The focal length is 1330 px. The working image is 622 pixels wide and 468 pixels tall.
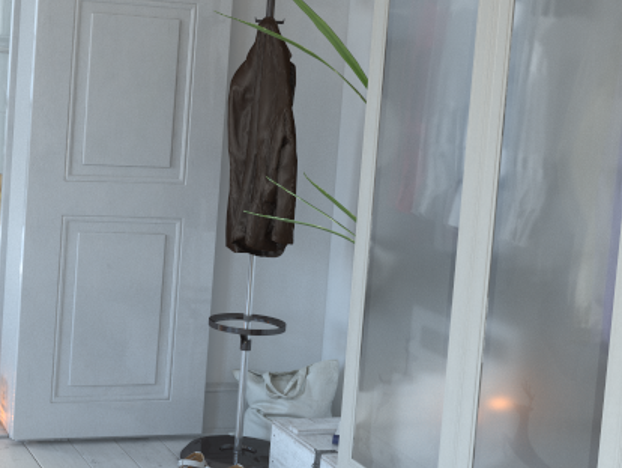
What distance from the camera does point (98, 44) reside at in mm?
4256

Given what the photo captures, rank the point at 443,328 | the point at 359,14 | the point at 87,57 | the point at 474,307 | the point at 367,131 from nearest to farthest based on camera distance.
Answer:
the point at 474,307, the point at 367,131, the point at 87,57, the point at 359,14, the point at 443,328

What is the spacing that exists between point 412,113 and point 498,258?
765 millimetres

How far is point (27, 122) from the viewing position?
429 centimetres

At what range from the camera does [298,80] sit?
4.67 meters

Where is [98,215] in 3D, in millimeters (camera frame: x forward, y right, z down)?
(4350, -699, -58)

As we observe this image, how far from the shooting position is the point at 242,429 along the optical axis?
440cm

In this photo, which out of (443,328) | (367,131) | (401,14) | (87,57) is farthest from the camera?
(401,14)

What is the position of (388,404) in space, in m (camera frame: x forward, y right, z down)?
(5.27, 0.29, 0.66)

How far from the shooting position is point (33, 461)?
4.21 meters

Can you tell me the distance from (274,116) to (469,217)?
1624 millimetres

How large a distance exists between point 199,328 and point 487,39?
7.39 ft

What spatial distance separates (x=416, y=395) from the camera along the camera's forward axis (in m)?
5.16

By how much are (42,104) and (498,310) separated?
5.70 feet

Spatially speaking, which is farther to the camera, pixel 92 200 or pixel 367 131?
pixel 92 200

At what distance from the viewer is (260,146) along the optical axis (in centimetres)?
413

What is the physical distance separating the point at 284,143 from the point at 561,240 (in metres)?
1.00

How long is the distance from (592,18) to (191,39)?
53.0 inches

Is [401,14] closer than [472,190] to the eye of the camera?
No

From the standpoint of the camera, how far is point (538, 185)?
456cm

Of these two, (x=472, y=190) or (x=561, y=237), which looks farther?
(x=561, y=237)

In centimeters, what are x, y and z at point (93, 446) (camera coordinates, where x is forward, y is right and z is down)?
(443, -72, 71)

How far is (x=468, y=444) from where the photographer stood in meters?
2.59
